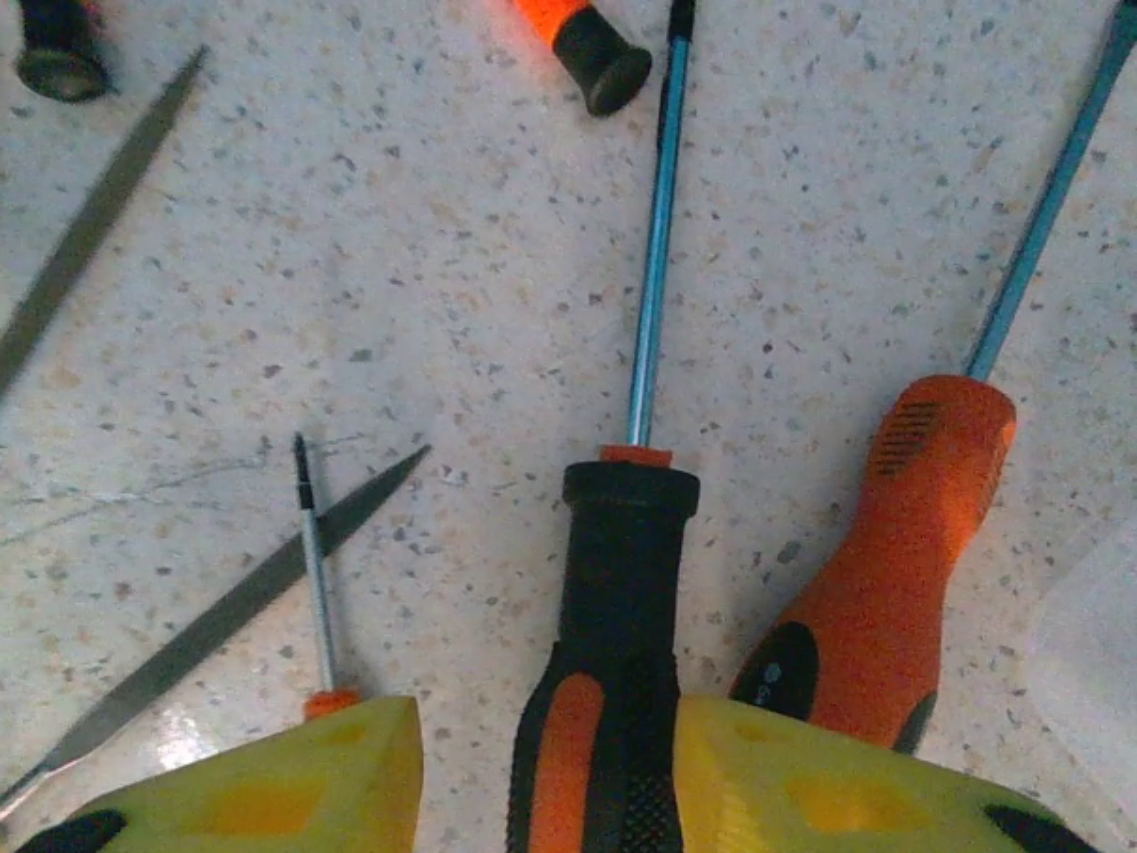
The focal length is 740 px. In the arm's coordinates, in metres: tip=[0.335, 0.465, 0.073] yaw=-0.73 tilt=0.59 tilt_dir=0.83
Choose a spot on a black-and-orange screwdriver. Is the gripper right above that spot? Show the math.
Black-and-orange screwdriver: at (614, 603)
Going straight down, the gripper lands at: (546, 690)
Offset right in the image ≈ 0.011 m
Offset up in the image ≈ 0.014 m
Image right, in the arm's axes = (cos(yaw), sin(yaw)) = (cos(-0.73), sin(-0.73)) = (0.745, -0.667)
Image up, in the arm's axes = (-sin(yaw), cos(yaw)) = (0.667, 0.745)
Move = offset right × image right + offset up × image up = 0.011 × (0.745, -0.667) + 0.014 × (0.667, 0.745) = (0.018, 0.003) m
Goal = tip + move = (0.335, 0.465) + (0.018, 0.003) = (0.353, 0.468) m
Length of the move = √(0.018² + 0.003²) = 0.018 m
Lined up (within 0.02 m)? 0.018 < 0.02, so yes
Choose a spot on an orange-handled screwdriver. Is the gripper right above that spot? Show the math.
Orange-handled screwdriver: at (883, 567)
Going straight down, the gripper lands at: (546, 690)
Offset right in the image ≈ 0.058 m
Offset up in the image ≈ 0.019 m
Image right, in the arm's axes = (cos(yaw), sin(yaw)) = (cos(-0.73), sin(-0.73)) = (0.745, -0.667)
Image up, in the arm's axes = (-sin(yaw), cos(yaw)) = (0.667, 0.745)
Move = offset right × image right + offset up × image up = 0.058 × (0.745, -0.667) + 0.019 × (0.667, 0.745) = (0.056, -0.025) m
Goal = tip + move = (0.335, 0.465) + (0.056, -0.025) = (0.391, 0.440) m
Length of the move = √(0.056² + (-0.025)²) = 0.061 m
Lined up (within 0.02 m)? 0.061 ≥ 0.02, so no
